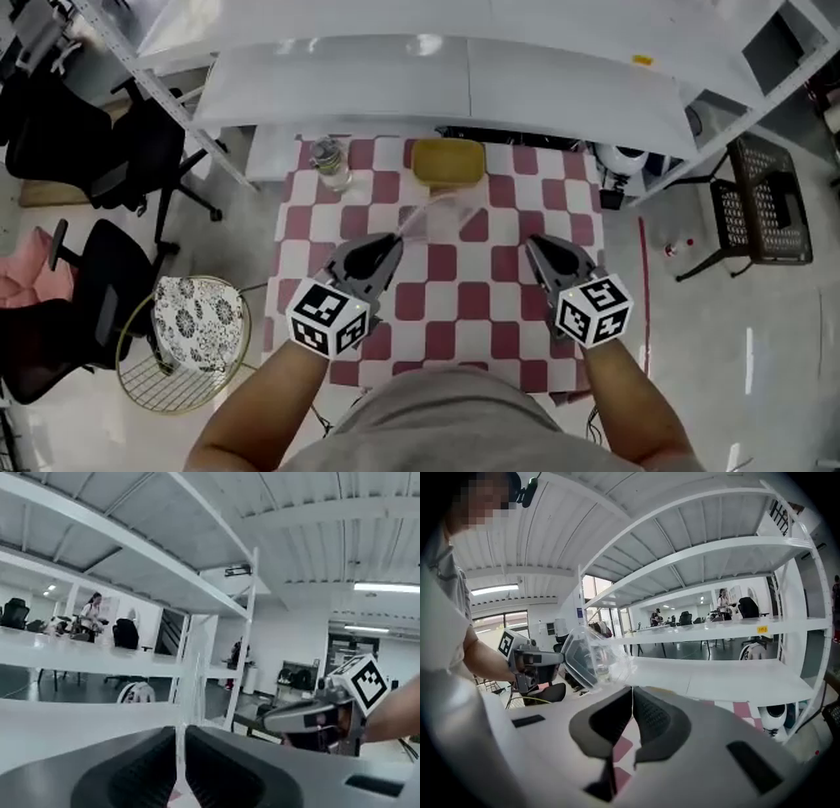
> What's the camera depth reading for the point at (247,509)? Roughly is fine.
roughly 7 feet
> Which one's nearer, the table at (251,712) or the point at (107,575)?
the point at (107,575)
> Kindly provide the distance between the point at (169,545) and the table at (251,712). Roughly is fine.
roughly 5 feet
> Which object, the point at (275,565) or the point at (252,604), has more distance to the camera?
the point at (275,565)
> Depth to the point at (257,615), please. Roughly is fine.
roughly 16 feet
